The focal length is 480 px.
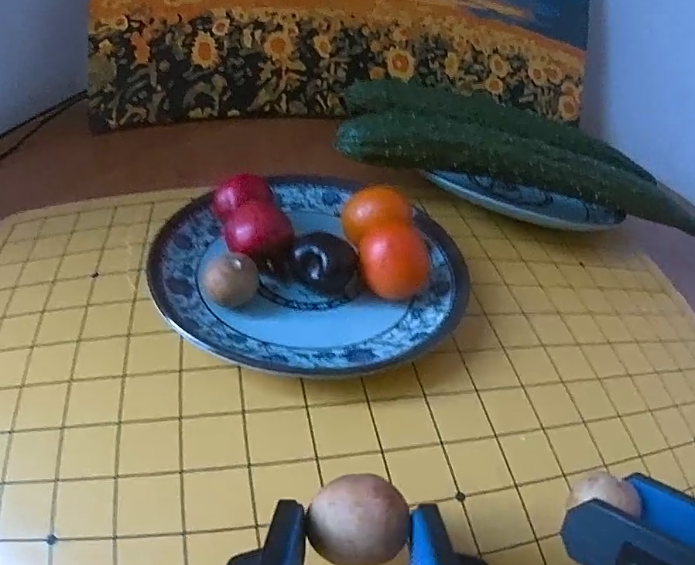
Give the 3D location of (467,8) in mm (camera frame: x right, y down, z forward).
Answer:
(112, -276, 400)

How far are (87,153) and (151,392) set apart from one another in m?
0.26

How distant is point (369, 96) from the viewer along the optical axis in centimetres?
35.0

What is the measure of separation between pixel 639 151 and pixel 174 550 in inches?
24.39

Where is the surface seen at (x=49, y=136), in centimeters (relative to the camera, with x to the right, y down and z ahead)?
(-26.9, -15.1, 36.3)

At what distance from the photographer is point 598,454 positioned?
0.555 ft

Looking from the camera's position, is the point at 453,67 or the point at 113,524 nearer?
the point at 113,524

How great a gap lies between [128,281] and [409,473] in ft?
0.51

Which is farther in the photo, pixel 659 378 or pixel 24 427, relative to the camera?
pixel 659 378

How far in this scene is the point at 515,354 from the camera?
0.21m

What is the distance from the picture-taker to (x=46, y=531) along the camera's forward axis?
11.6cm

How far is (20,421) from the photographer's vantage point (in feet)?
0.48

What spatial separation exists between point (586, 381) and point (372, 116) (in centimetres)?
18.6

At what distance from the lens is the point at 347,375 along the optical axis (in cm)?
16.5

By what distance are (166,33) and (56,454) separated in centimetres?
35.0

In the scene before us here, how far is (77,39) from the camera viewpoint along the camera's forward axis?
0.37m

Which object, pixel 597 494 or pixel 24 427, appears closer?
pixel 597 494

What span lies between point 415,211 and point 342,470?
152mm

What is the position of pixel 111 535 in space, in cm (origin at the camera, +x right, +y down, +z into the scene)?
(-7.6, 7.6, 12.0)

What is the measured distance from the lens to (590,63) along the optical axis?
1.614ft

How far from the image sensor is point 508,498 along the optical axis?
5.89 inches

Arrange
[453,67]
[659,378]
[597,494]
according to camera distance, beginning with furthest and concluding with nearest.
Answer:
[453,67], [659,378], [597,494]

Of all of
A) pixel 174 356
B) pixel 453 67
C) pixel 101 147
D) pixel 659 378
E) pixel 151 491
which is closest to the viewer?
pixel 151 491
